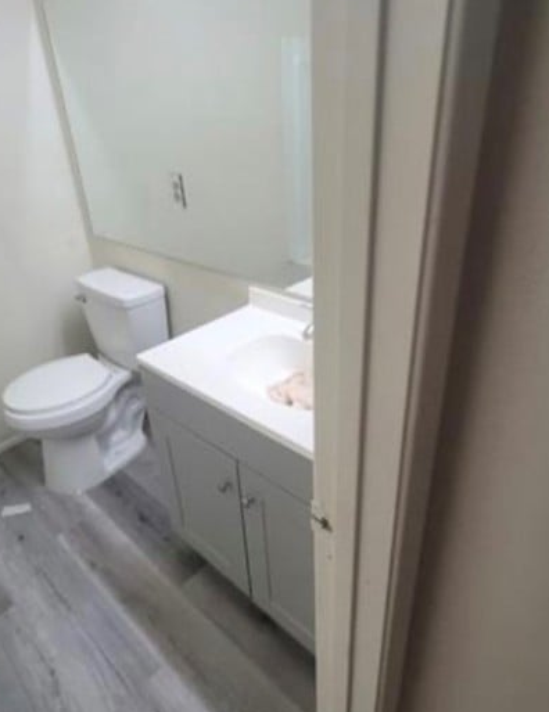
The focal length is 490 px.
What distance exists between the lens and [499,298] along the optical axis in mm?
484

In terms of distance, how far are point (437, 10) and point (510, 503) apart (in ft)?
1.60

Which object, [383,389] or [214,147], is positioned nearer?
[383,389]

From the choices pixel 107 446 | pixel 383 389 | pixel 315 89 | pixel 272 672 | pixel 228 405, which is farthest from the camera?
pixel 107 446

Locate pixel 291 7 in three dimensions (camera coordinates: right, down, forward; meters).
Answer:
(0.04, -0.85, 1.15)

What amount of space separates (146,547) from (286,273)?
1034mm

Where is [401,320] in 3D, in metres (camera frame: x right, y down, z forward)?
(0.12, -0.03, 0.47)

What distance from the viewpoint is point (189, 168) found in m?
1.60

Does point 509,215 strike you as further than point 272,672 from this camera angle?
No

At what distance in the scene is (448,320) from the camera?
49 cm

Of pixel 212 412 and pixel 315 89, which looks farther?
pixel 212 412

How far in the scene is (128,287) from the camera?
6.36ft

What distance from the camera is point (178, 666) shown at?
54.1 inches

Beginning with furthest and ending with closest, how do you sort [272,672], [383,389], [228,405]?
[272,672]
[228,405]
[383,389]

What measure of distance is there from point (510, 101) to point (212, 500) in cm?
116

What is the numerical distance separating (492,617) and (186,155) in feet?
4.82

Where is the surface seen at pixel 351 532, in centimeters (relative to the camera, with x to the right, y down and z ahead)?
(10, 22, 65)

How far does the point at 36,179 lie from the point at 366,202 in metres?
1.97

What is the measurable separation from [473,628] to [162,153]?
1.58 m

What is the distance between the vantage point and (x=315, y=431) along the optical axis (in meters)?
0.63

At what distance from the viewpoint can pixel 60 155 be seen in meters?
2.02

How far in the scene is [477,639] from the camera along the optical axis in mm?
689

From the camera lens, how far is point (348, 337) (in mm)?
519
